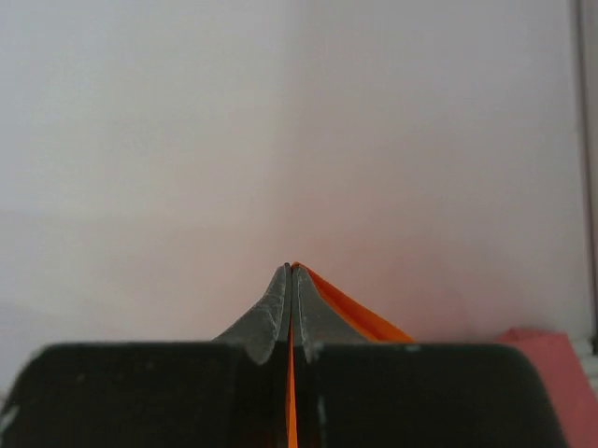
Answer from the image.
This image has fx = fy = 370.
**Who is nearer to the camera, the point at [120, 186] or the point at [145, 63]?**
Weighing the point at [120, 186] against the point at [145, 63] for camera distance, the nearer is the point at [145, 63].

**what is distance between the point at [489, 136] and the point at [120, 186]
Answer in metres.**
Between the point at [489, 136] and the point at [120, 186], the distance is 0.410m.

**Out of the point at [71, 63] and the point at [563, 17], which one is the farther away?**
Given the point at [71, 63] and the point at [563, 17], the farther one from the lens is the point at [71, 63].

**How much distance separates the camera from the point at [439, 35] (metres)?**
Measured from the camera, the point at [439, 35] is 0.304m away.

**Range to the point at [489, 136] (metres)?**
From where the picture was taken, the point at [489, 136] is about 0.358m away.

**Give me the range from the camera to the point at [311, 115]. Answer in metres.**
The distance between the lens and the point at [311, 115] is 0.358m.

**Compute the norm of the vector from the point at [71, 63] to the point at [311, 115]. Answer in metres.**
Measured in 3D, the distance from the point at [71, 63] to the point at [311, 115] is 0.234m.

